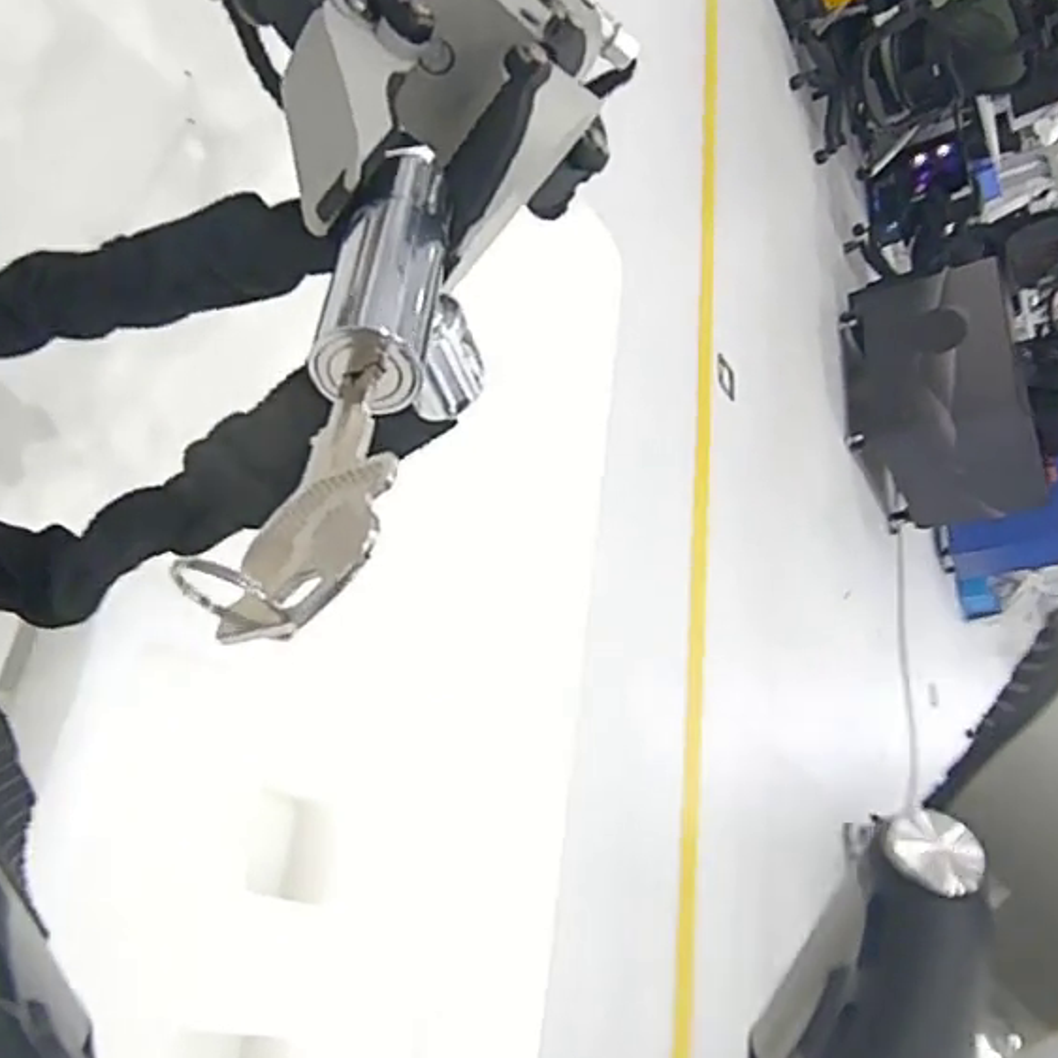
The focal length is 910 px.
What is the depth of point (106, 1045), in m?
0.27
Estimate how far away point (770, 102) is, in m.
3.75
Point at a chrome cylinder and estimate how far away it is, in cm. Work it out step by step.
Pixel: (390, 256)
Opposite edges: (335, 265), (439, 292)
Apparent size = √((439 - 335)² + (292 - 265)²) = 107 px
Physical size ≈ 1.9 cm
Distance = focal length · physical size / apparent size = 910 · 1.9 / 107 = 16.2 cm
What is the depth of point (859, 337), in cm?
396.9
